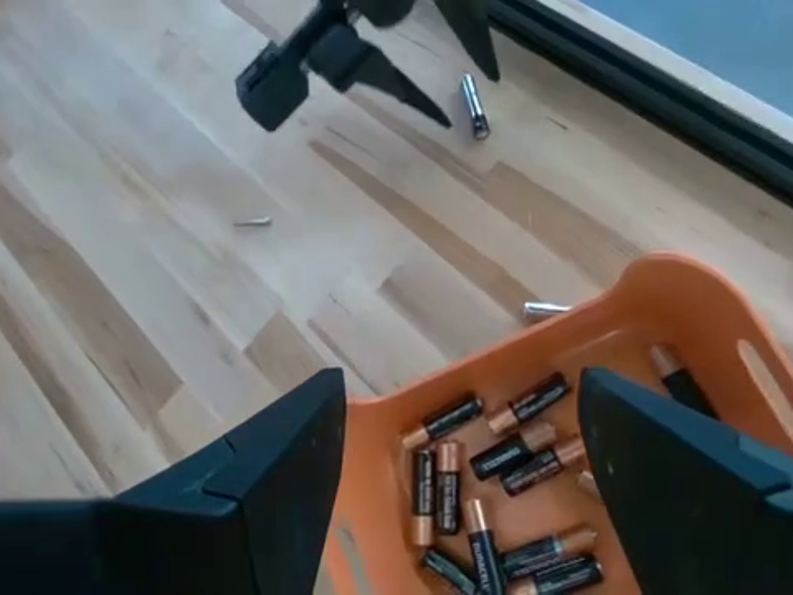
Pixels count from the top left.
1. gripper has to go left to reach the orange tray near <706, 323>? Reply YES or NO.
NO
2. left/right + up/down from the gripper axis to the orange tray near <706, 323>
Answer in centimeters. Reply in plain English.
Move 12.1 centimeters to the right and 4.1 centimeters down.
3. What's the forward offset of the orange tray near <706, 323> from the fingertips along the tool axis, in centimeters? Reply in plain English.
It's 12.9 centimeters.
